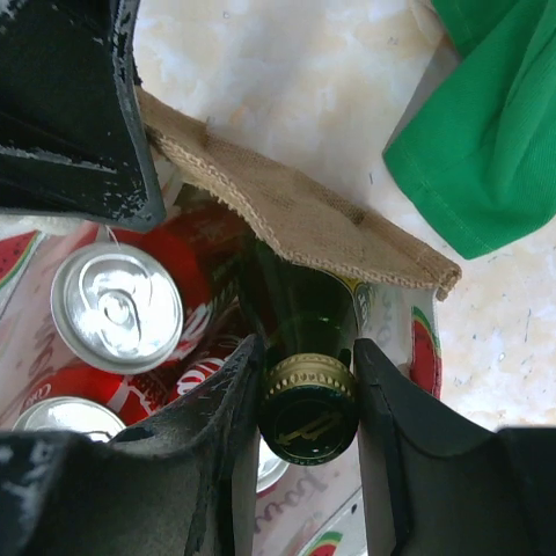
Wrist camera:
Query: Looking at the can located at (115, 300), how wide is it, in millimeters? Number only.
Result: 50
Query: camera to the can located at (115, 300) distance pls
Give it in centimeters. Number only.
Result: 17.5
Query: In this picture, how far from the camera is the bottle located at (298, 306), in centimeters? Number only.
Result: 15.7
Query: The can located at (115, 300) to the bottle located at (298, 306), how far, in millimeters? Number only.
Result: 75
